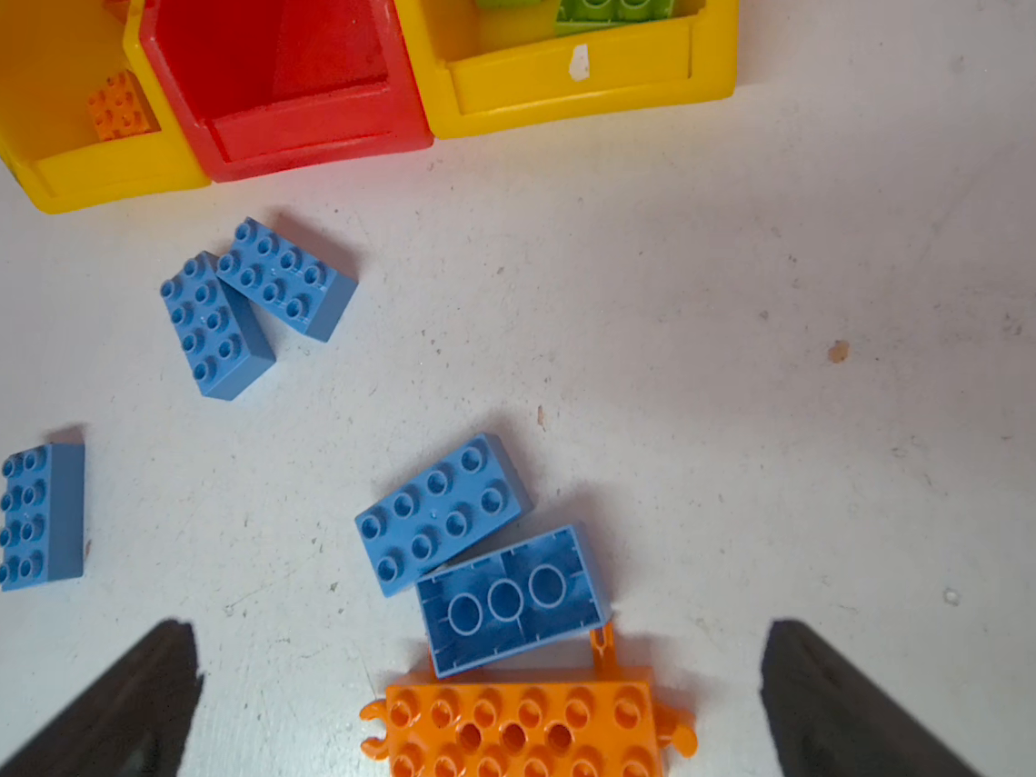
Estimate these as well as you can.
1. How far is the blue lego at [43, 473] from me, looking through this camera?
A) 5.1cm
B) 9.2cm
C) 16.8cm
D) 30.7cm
D
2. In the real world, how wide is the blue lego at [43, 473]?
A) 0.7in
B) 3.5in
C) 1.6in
C
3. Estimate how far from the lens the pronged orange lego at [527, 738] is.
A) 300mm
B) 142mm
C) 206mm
C
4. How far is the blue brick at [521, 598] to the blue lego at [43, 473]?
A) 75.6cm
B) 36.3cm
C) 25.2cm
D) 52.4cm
C
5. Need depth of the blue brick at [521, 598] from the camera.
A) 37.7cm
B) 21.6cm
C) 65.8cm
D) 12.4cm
B
